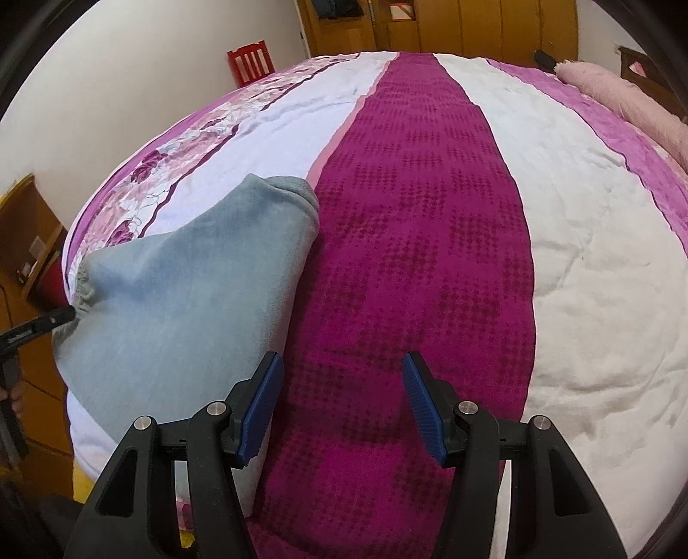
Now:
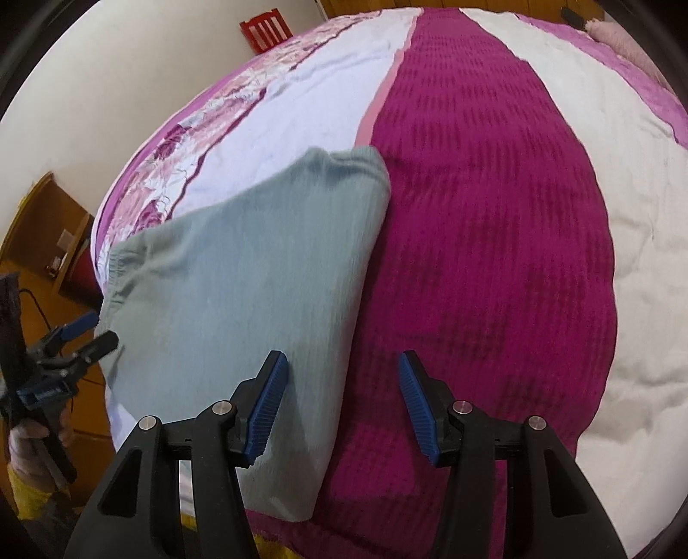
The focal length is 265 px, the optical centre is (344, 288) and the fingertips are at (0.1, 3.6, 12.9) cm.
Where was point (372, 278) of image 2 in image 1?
[304, 301]
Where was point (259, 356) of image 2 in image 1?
[204, 367]
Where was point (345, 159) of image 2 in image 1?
[280, 187]
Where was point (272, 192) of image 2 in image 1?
[217, 219]
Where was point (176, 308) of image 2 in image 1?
[136, 321]
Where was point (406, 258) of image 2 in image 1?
[334, 284]
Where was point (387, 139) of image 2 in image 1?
[332, 181]
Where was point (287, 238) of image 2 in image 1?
[228, 261]
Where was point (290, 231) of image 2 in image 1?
[231, 255]
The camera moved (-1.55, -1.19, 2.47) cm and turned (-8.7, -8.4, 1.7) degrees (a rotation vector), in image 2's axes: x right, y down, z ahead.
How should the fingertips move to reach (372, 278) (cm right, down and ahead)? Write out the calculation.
Same point in image 1: (304, 301)
Lens distortion: small
With the camera's turn undone = (304, 301) rotated by (8.7, 8.4, -1.7) degrees = (343, 261)
Shift in x = 343 − 372 = -29 px
Pixels from centre = 343 − 344 = -1 px
Depth = (focal length × move right − pixels from centre × move ahead) ÷ shift = (265 × (-1.55) − (-1) × 2.47) ÷ (-29) = (-410.75 − (-2.47)) ÷ (-29) = -408.28 ÷ (-29) = 14.1 cm
Right of the camera = (x − centre x) × depth ÷ focal length = (372 − 344) × 14.1 ÷ 265 = 1.5 cm
Down from the camera = (y − centre y) × depth ÷ focal length = (278 − 288) × 14.1 ÷ 265 = -0.5 cm
Offset = (right, down, depth) − fingertips = (1.5, -0.5, 14.1) − (0.1, 3.6, 12.9) = (1.4, -4.1, 1.2) cm
Between the fingers? no
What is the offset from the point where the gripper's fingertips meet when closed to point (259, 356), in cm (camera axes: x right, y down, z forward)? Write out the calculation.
Same point in image 1: (204, 367)
Lens distortion: too large to triangulate
Depth by eye ≈ 13.6 cm
Right of the camera ≈ -4.6 cm
Down from the camera ≈ 3.7 cm
Offset = (right, down, depth) − fingertips = (-4.6, 3.7, 13.6) − (0.1, 3.6, 12.9) = (-4.7, 0.1, 0.7) cm
Between the fingers? maybe
